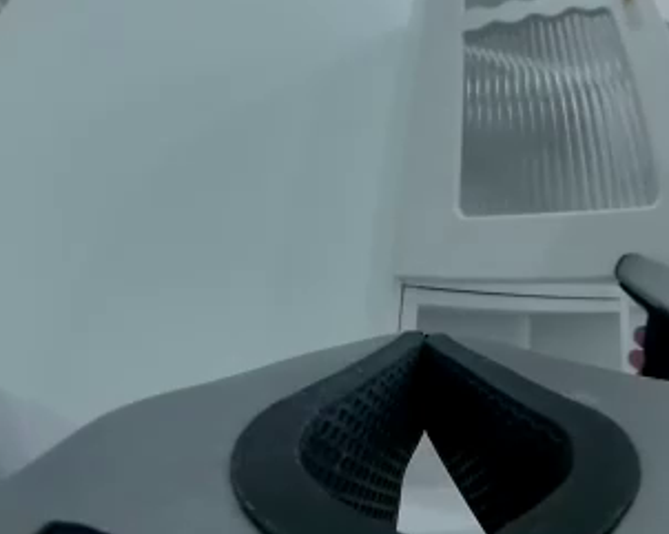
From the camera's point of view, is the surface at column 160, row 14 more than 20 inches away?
Yes.
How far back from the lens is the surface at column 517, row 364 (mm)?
85 millimeters.
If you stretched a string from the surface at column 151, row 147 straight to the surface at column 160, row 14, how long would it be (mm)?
364 millimeters.
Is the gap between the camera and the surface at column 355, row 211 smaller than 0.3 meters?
No.
